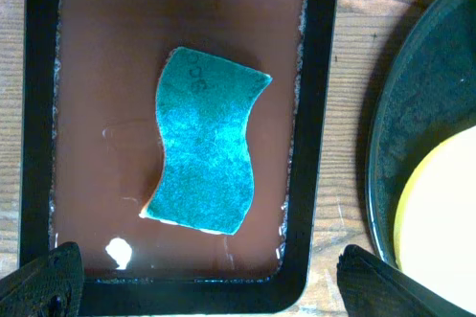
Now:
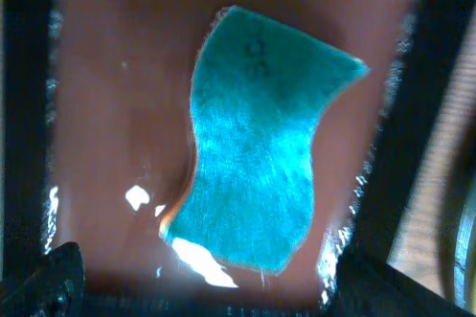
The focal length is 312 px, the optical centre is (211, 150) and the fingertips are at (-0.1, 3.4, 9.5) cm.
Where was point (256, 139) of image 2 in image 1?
[204, 134]
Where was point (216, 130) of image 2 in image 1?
[176, 132]
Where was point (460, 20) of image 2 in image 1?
[326, 45]
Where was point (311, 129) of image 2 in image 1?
[243, 124]
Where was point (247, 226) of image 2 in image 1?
[206, 201]
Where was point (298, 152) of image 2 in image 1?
[236, 142]
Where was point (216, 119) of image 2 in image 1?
[175, 123]
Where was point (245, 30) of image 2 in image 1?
[187, 60]
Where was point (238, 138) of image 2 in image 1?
[191, 135]
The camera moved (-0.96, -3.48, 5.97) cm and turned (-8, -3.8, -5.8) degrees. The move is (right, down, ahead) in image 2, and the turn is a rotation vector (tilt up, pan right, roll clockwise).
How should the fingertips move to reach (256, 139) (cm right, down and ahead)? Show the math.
Match in image 1: (204, 134)
Lens distortion: small
Corrected for the turn = (204, 134) rotated by (8, 3.8, 5.8) degrees = (229, 90)
Parallax in y = 90 - 139 = -49 px
Pixels from centre = 90 - 150 = -60 px
Depth = (focal length * move down - pixels from centre * move ahead) / parallax = (312 * (-3.48) - (-60) * 5.97) / (-49) = (-1085.76 - (-358.2)) / (-49) = -727.56 / (-49) = 14.8 cm
Right of the camera = (x - centre x) * depth / focal length = (256 - 211) * 14.8 / 312 = 2.1 cm
Down from the camera = (y - centre y) * depth / focal length = (139 - 150) * 14.8 / 312 = -0.5 cm
Offset = (right, down, depth) - fingertips = (2.1, -0.5, 14.8) - (-0.1, 3.4, 9.5) = (2.2, -3.9, 5.3) cm
Between the fingers? no
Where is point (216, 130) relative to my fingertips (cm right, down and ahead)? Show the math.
Match in image 1: (176, 132)
Lens distortion: small
Corrected for the turn = (176, 132) rotated by (8, 3.8, 5.8) degrees = (201, 85)
Parallax in y = 85 - 130 = -45 px
Pixels from centre = 85 - 150 = -65 px
Depth = (focal length * move down - pixels from centre * move ahead) / parallax = (312 * (-3.48) - (-65) * 5.97) / (-45) = (-1085.76 - (-388.05)) / (-45) = -697.71 / (-45) = 15.5 cm
Right of the camera = (x - centre x) * depth / focal length = (216 - 211) * 15.5 / 312 = 0.2 cm
Down from the camera = (y - centre y) * depth / focal length = (130 - 150) * 15.5 / 312 = -1.0 cm
Offset = (right, down, depth) - fingertips = (0.2, -1.0, 15.5) - (-0.1, 3.4, 9.5) = (0.3, -4.4, 6.0) cm
Between the fingers? no
